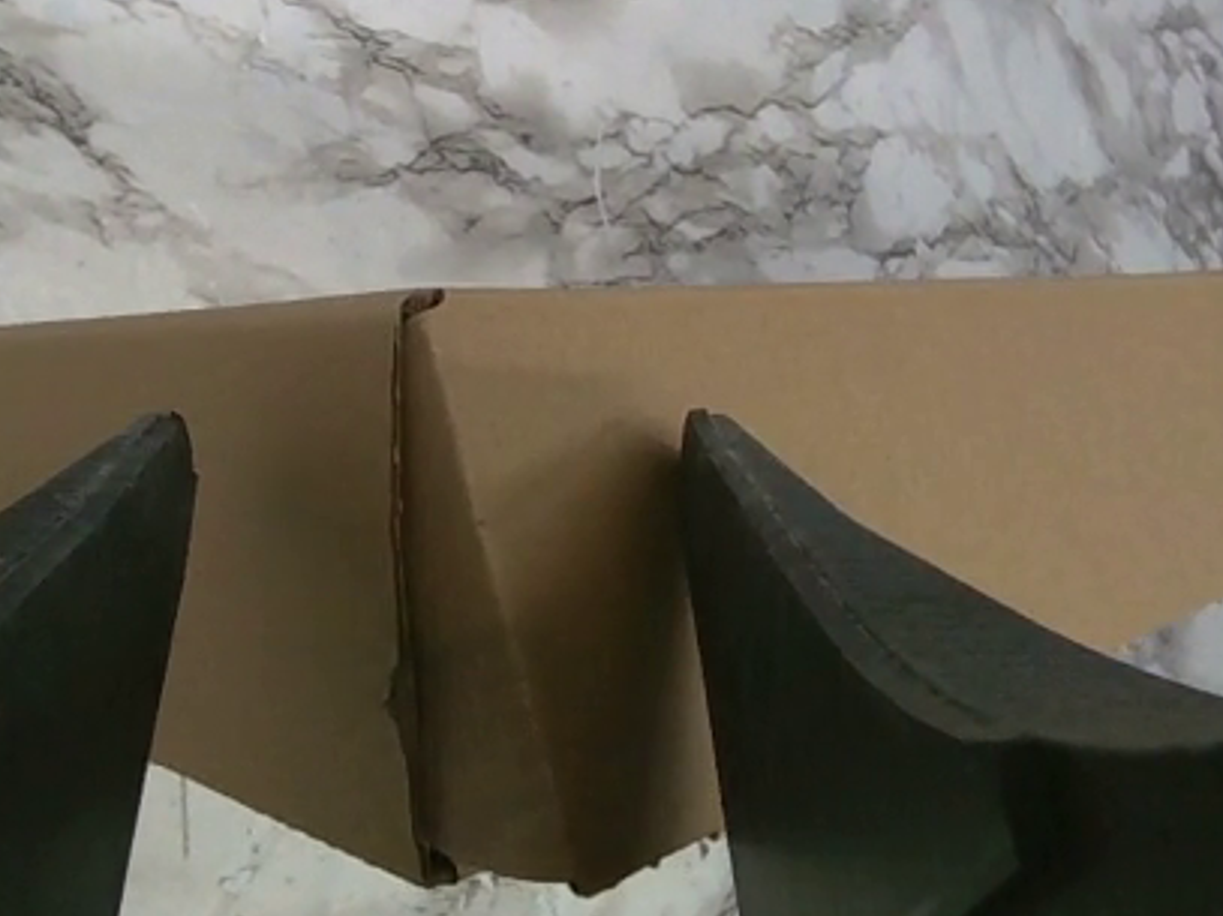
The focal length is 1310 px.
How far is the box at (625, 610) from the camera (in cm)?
14.3
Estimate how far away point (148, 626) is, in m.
0.125
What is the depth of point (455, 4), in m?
0.387
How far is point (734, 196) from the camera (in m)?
0.468
